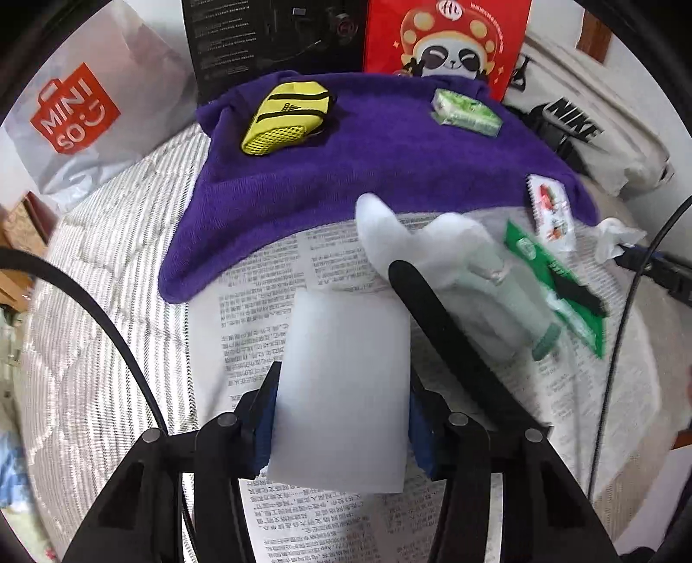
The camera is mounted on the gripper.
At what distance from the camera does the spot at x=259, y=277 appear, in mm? roughly 146 mm
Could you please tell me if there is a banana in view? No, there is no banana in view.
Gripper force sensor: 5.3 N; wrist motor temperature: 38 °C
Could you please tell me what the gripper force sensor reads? 5.3 N
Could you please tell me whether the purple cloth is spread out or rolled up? Spread out
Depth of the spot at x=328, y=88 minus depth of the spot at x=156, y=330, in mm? roughly 103 mm
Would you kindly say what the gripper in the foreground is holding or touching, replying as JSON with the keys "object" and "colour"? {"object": "rectangular block", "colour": "white"}
